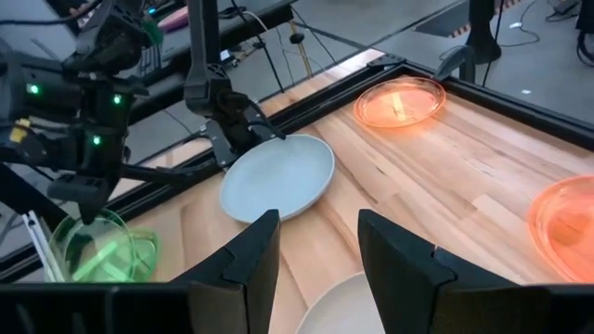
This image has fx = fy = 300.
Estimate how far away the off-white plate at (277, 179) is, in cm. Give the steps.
Real size ≈ 19.2 cm
Edge pixels: (222, 207), (332, 152)
Apparent size = √((332 − 222)² + (207 − 152)²) = 123 px
Depth = focal length × real size ÷ apparent size = 300 × 19.2 ÷ 123 = 46.8 cm
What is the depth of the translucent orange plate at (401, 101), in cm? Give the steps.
Real size ≈ 15.8 cm
Edge pixels: (354, 114), (443, 91)
Apparent size = √((443 − 354)² + (114 − 91)²) = 92 px
Depth = focal length × real size ÷ apparent size = 300 × 15.8 ÷ 92 = 51.5 cm
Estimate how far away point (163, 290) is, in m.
0.03
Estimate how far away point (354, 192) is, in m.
0.43
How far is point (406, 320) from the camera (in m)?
0.07
